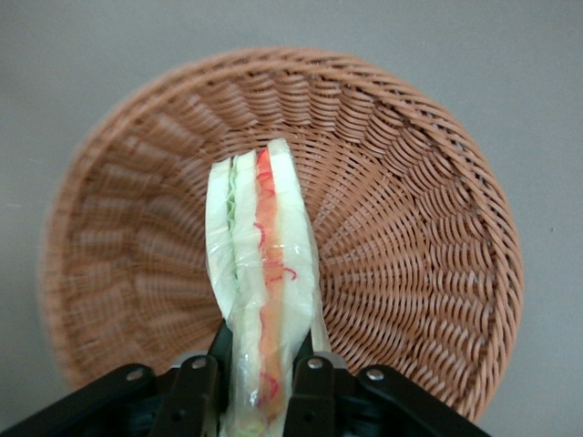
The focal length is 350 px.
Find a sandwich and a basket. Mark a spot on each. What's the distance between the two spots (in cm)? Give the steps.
Sandwich: pixel (260, 264), depth ≈ 14.8 cm
Basket: pixel (410, 237), depth ≈ 24.8 cm
Offset across the image ≈ 9.6 cm
Depth offset = 24.8 − 14.8 = 10.0 cm
Distance = √(offset across the image² + depth offset²) = √(9.6² + 10.0²) = 13.9 cm
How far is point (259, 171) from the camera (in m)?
0.165
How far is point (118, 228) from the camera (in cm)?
24.5
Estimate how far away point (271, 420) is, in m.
0.124
